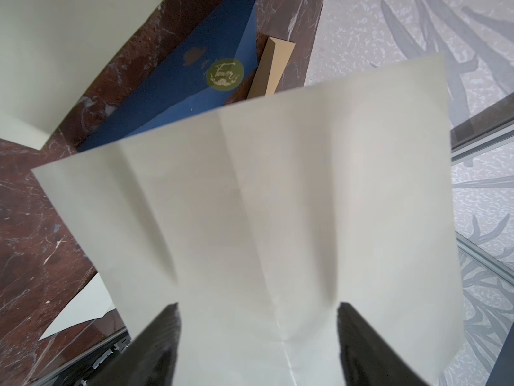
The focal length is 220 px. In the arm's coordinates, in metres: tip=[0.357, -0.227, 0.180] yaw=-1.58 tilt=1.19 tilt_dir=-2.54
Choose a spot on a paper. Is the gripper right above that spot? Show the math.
Paper: pixel (31, 50)
Where the gripper would land: (10, 111)
Gap right in the picture: about 0.031 m
Gap up in the picture: about 0.012 m
Picture right, in the arm's axes = (cos(yaw), sin(yaw)) = (cos(-1.58), sin(-1.58)) = (-0.009, -1.000)
Picture up, in the arm's axes = (-sin(yaw), cos(yaw)) = (1.000, -0.009)
Move = gap right * picture right + gap up * picture up = 0.031 * (-0.009, -1.000) + 0.012 * (1.000, -0.009) = (0.012, -0.031) m
Goal = tip + move = (0.357, -0.227) + (0.012, -0.031) = (0.369, -0.258) m
Length of the move = sqrt(0.012^2 + (-0.031)^2) = 0.033 m
Lined up (within 0.02 m)? 0.033 >= 0.02, so no
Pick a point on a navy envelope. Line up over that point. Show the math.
Navy envelope: pixel (175, 94)
Where the gripper would land: (10, 111)
Gap right in the picture: about 0.075 m
Gap up in the picture: about -0.045 m, after correcting for the viewing angle (in raw pixels, the point is above the landing spot)
Picture right, in the arm's axes = (cos(yaw), sin(yaw)) = (cos(-1.58), sin(-1.58)) = (-0.009, -1.000)
Picture up, in the arm's axes = (-sin(yaw), cos(yaw)) = (1.000, -0.009)
Move = gap right * picture right + gap up * picture up = 0.075 * (-0.009, -1.000) + (-0.045) * (1.000, -0.009) = (-0.046, -0.075) m
Goal = tip + move = (0.357, -0.227) + (-0.046, -0.075) = (0.311, -0.302) m
Length of the move = sqrt((-0.046)^2 + (-0.075)^2) = 0.088 m
Lined up before moving (within 0.02 m)? 0.088 >= 0.02, so no
